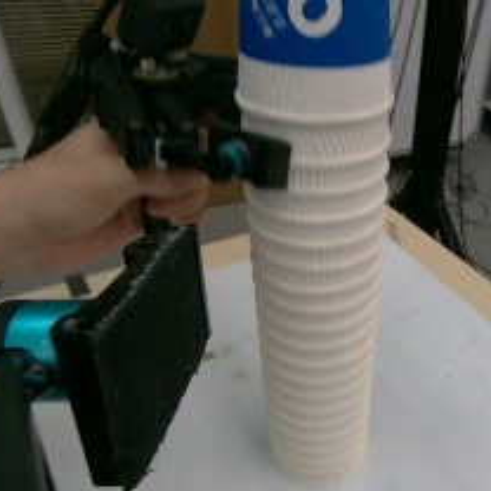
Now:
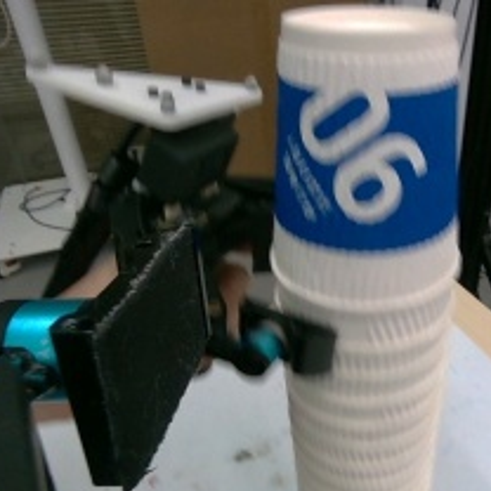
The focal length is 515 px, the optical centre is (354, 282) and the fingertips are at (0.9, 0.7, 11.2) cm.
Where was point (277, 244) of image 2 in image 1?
[238, 72]
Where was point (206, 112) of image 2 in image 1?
out of view
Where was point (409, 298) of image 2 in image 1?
[351, 115]
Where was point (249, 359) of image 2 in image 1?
[218, 167]
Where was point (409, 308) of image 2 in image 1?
[351, 123]
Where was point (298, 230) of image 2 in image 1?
[259, 52]
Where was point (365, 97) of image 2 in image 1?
out of view
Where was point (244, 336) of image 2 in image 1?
[212, 148]
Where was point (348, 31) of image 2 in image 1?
out of view
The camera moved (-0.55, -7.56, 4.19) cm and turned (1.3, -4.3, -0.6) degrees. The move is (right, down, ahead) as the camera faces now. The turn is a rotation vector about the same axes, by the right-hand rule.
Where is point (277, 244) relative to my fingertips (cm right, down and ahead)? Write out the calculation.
In image 1: (238, 72)
Lens distortion: small
Corrected for the turn = (238, 72) rotated by (-1.3, 4.3, 0.6) degrees = (281, 87)
Shift in y = 87 - 244 = -157 px
Pixels from centre = 87 - 282 = -195 px
Depth = (focal length * move down - pixels from centre * move ahead) / shift = (515 * (-7.56) - (-195) * 4.19) / (-157) = (-3893.4 - (-817.05)) / (-157) = -3076.35 / (-157) = 19.6 cm
Right of the camera = (x - centre x) * depth / focal length = (277 - 354) * 19.6 / 515 = -2.9 cm
Down from the camera = (y - centre y) * depth / focal length = (244 - 282) * 19.6 / 515 = -1.4 cm
From the fingertips = (right, down, depth) - fingertips = (-2.9, -1.4, 19.6) - (0.9, 0.7, 11.2) = (-3.8, -2.1, 8.4) cm
Between the fingers? no
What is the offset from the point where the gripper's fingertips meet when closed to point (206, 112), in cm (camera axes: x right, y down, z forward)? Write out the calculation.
In image 1: out of view, so can't triangulate
Estimated depth ≈ 20.8 cm
Right of the camera = (x - centre x) * depth / focal length = (206 - 354) * 20.8 / 515 = -6.0 cm
Down from the camera = (y - centre y) * depth / focal length = (112 - 282) * 20.8 / 515 = -6.9 cm
From the fingertips = (right, down, depth) - fingertips = (-6.0, -6.9, 20.8) - (0.9, 0.7, 11.2) = (-6.9, -7.6, 9.6) cm
Between the fingers? no
